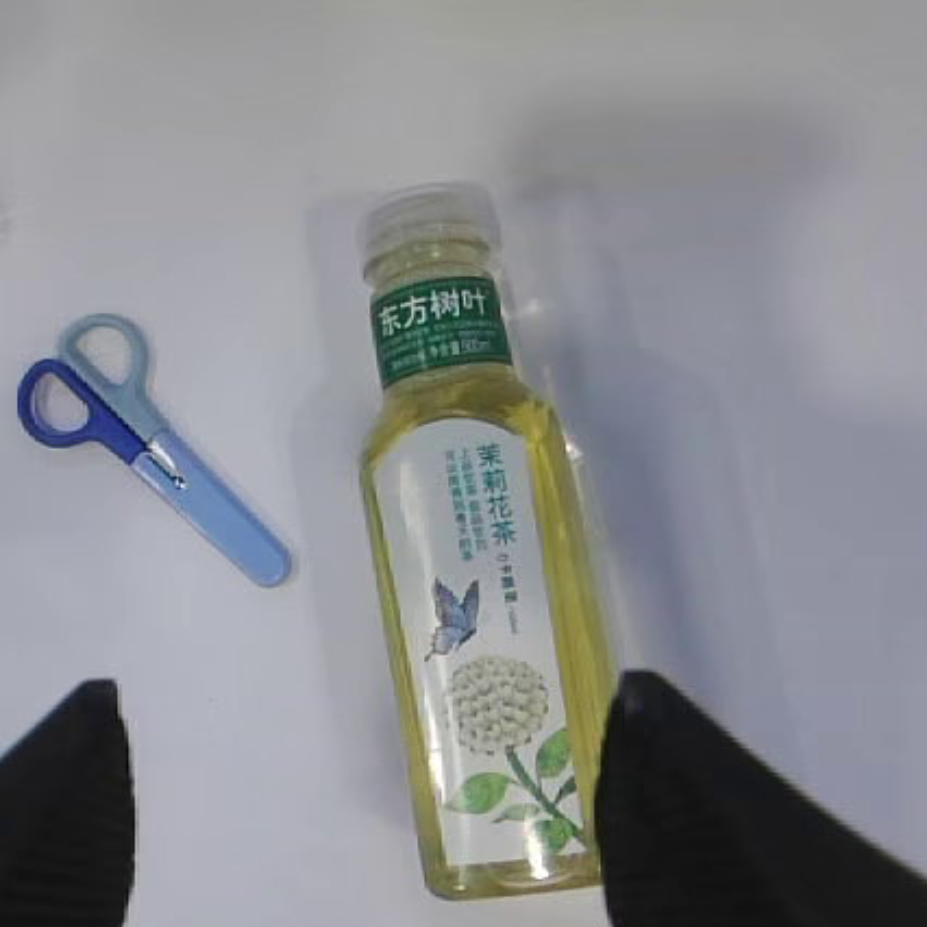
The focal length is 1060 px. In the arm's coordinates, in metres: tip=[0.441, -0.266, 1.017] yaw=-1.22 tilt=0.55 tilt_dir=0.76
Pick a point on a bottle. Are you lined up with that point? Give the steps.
Bottle: pixel (503, 673)
Going straight down, the gripper lands at: (497, 618)
Gap right in the image ≈ 0.002 m
Gap up in the image ≈ -0.015 m
Image right, in the arm's axes = (cos(yaw), sin(yaw)) = (cos(-1.22), sin(-1.22)) = (0.344, -0.939)
Image up, in the arm's axes = (-sin(yaw), cos(yaw)) = (0.939, 0.344)
Move = gap right × image right + gap up × image up = 0.002 × (0.344, -0.939) + (-0.015) × (0.939, 0.344) = (-0.013, -0.007) m
Target = tip + move = (0.441, -0.266) + (-0.013, -0.007) = (0.428, -0.273) m
Distance to move = √((-0.013)² + (-0.007)²) = 0.015 m
Lined up (within 0.02 m)? 0.015 < 0.02, so yes
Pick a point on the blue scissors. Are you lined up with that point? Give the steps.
Blue scissors: pixel (127, 423)
Going straight down, the gripper lands at: (497, 618)
Gap right in the image ≈ -0.136 m
Gap up in the image ≈ 0.064 m
Image right, in the arm's axes = (cos(yaw), sin(yaw)) = (cos(-1.22), sin(-1.22)) = (0.344, -0.939)
Image up, in the arm's axes = (-sin(yaw), cos(yaw)) = (0.939, 0.344)
Move = gap right × image right + gap up × image up = -0.136 × (0.344, -0.939) + 0.064 × (0.939, 0.344) = (0.013, 0.150) m
Target = tip + move = (0.441, -0.266) + (0.013, 0.150) = (0.454, -0.116) m
Distance to move = √(0.013² + 0.150²) = 0.151 m
Lined up (within 0.02 m)? 0.151 ≥ 0.02, so no
